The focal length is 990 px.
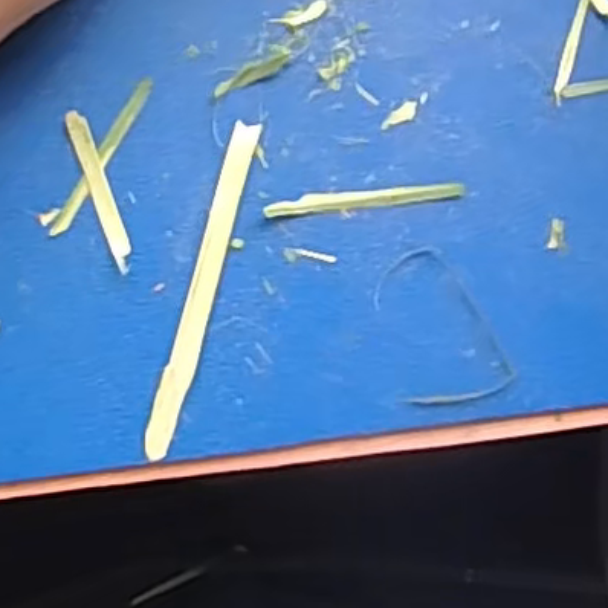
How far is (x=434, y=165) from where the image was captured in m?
0.31

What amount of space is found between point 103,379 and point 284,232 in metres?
0.07

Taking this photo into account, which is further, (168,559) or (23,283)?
(168,559)

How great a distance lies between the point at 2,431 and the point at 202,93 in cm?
11.8

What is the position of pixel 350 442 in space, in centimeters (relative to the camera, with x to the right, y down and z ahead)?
(1.4, 4.2, 30.7)

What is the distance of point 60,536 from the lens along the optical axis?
566 millimetres

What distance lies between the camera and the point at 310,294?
0.990 feet

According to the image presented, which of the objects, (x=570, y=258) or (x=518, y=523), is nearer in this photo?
(x=570, y=258)

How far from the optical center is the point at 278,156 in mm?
301

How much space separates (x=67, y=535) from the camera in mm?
568

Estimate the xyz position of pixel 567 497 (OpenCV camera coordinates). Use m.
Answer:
(0.165, 0.122, 0.644)

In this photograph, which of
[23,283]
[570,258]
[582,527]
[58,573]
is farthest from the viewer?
[582,527]

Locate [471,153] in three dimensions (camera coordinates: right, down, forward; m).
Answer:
(0.051, -0.047, 0.311)

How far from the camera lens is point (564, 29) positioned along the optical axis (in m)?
0.32

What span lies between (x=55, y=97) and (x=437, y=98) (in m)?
0.12

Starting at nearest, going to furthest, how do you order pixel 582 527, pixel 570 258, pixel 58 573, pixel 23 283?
pixel 23 283
pixel 570 258
pixel 58 573
pixel 582 527

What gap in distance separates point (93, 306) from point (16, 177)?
4.5 cm

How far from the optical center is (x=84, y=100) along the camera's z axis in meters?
0.29

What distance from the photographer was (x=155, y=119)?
29.6 centimetres

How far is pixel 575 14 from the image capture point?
0.32m

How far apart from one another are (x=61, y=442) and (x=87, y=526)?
11.96 inches

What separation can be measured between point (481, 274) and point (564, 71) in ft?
0.23

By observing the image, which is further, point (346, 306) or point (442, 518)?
point (442, 518)
